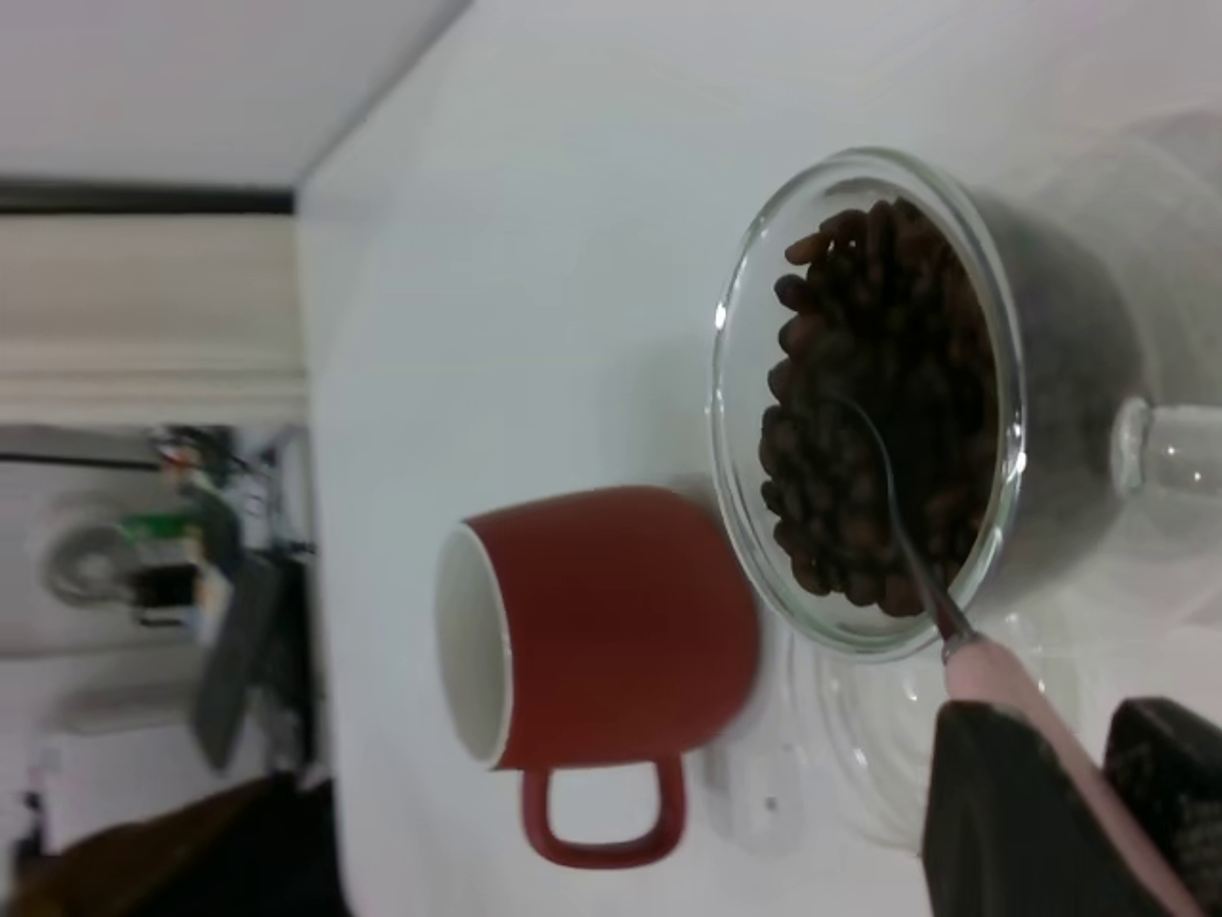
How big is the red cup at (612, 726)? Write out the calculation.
Physical size: about 12.5 cm
Opposite edges: (574, 496), (635, 864)
Size in the image = sqrt((635 - 574)^2 + (864 - 496)^2) = 373 px
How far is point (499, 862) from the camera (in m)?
0.626
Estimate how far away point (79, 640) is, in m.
2.778
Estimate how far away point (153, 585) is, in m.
2.373
